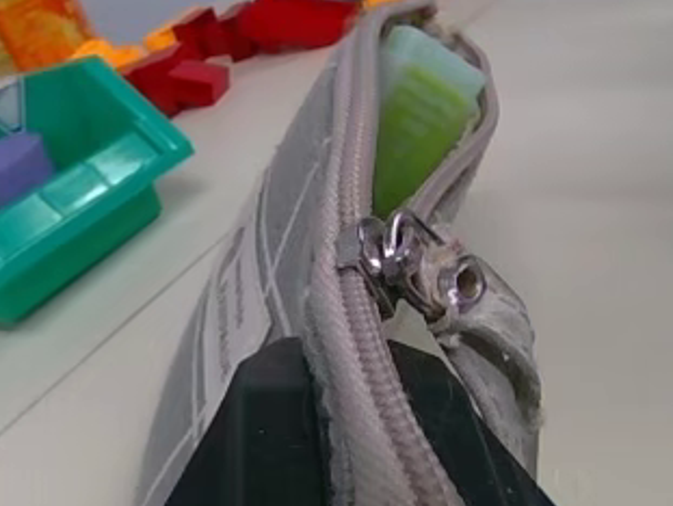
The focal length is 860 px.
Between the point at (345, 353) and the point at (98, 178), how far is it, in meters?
about 0.291 m
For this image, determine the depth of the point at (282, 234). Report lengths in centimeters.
about 11.9 cm
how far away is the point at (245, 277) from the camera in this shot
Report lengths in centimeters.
about 12.6 cm
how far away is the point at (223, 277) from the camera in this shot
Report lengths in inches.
about 5.4 in
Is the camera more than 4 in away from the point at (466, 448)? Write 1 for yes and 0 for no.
0
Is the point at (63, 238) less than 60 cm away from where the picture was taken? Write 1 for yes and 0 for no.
1
